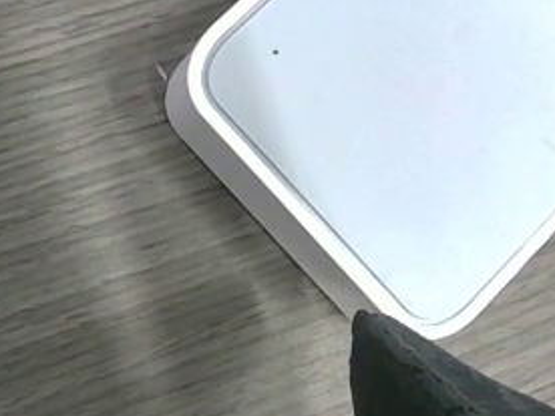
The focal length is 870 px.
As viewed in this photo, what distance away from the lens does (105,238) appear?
0.536 ft

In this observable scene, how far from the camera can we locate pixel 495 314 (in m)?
0.193

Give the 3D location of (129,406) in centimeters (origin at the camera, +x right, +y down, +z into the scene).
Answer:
(-2.9, 3.8, 16.5)

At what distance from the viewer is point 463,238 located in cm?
15.8

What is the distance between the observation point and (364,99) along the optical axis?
0.504 feet

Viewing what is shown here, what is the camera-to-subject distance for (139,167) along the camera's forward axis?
6.52 inches

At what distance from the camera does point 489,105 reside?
160 mm

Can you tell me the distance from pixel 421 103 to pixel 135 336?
68 mm

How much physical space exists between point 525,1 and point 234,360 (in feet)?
0.283

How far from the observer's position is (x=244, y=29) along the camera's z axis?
0.148m

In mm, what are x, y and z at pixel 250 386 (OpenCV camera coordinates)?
(-6, 36, 173)

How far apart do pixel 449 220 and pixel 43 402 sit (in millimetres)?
81

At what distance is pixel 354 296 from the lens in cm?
15.7

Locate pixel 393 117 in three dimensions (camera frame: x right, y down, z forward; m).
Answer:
(0.019, -0.016, 0.155)

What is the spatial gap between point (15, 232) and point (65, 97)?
2.7cm

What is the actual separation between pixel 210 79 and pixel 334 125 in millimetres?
23

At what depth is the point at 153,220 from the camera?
167mm

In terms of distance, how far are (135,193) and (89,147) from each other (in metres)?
0.012
